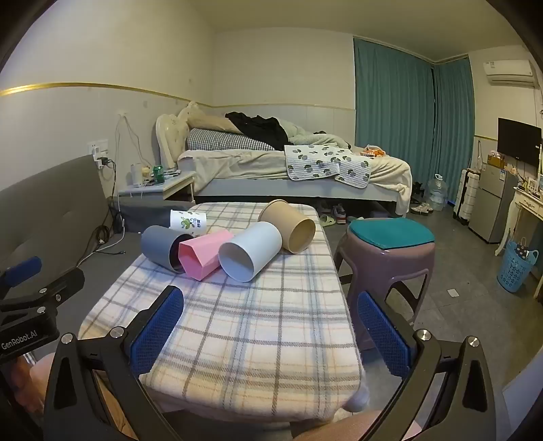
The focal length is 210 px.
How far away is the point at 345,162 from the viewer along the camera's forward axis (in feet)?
4.768

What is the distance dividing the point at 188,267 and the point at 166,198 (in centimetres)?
107.2

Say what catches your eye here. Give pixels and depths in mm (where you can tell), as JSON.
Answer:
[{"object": "plaid-covered table", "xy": [251, 340], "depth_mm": 225}, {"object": "pink hexagonal cup", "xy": [204, 254], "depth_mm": 311}, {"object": "printed white cup", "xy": [188, 220], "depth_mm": 425}, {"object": "blue basket", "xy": [518, 267]}, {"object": "teal cushion", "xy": [390, 245], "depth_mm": 511}, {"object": "grey cup", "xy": [163, 247], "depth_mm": 313}]

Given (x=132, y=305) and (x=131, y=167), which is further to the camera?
(x=131, y=167)

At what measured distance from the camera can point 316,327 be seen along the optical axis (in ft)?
0.791

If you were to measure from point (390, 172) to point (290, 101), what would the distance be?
73.81 inches

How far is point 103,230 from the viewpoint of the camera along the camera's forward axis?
793mm

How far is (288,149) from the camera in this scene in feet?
5.099

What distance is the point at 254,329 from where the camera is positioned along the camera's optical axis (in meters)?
0.239

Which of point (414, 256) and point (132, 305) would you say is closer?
point (132, 305)

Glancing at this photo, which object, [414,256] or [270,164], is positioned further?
[270,164]

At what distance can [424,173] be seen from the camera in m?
2.808

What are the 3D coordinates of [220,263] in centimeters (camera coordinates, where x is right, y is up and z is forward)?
(-8.2, -5.7, 33.5)

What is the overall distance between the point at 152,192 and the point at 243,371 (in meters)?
1.161

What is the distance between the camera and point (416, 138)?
2591mm

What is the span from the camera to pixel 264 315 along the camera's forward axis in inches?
10.30

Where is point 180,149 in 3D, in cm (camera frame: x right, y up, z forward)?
(-78.8, 68.0, 160.8)

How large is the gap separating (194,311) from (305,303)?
0.515ft
